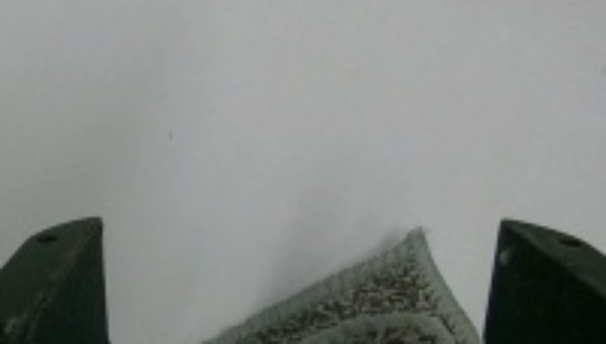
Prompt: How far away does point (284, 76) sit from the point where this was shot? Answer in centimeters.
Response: 19.1 centimeters.

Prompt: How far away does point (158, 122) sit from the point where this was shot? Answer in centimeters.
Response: 17.7 centimeters.

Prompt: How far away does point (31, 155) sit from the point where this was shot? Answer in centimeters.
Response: 16.6 centimeters.

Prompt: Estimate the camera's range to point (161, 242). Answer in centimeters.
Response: 16.5 centimeters.

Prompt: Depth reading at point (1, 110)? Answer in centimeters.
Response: 16.8 centimeters.

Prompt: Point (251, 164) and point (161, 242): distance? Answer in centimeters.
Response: 3.3 centimeters.

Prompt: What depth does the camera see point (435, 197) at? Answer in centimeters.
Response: 18.7 centimeters.

